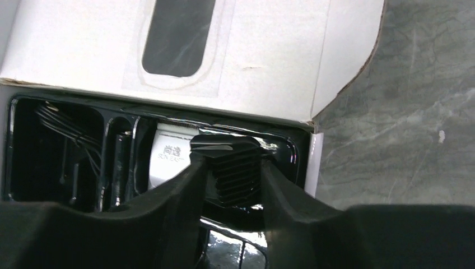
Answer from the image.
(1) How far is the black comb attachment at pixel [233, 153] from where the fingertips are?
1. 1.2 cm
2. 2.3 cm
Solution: 1
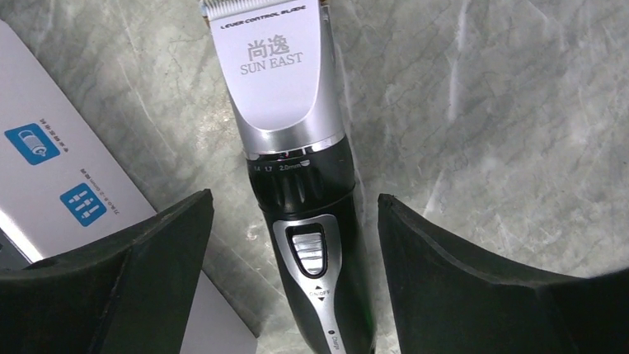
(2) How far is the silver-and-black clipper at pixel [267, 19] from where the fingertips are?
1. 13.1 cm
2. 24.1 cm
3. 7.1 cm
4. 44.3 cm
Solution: 3
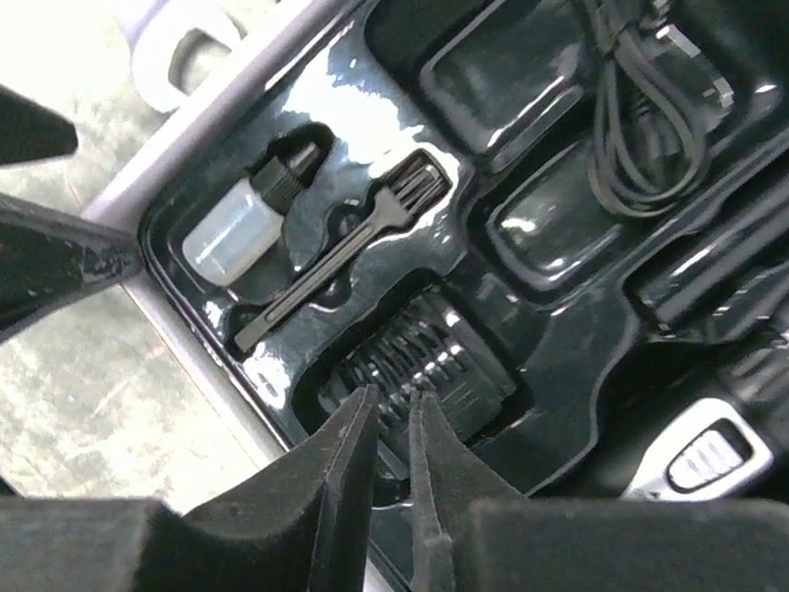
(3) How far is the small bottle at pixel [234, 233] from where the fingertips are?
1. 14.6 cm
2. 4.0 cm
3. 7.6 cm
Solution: 3
